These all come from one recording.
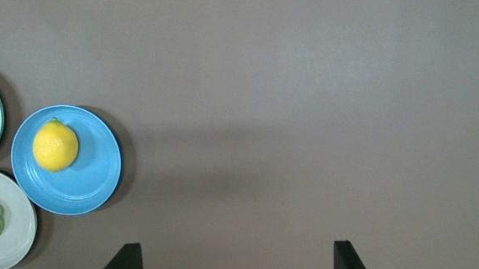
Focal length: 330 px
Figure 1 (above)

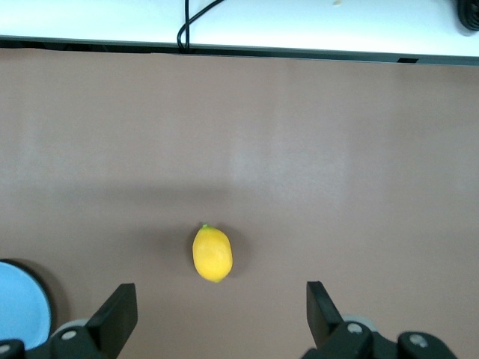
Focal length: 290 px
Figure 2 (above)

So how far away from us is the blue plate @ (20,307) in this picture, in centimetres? 47.9 cm
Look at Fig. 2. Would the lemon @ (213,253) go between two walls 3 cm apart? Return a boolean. false
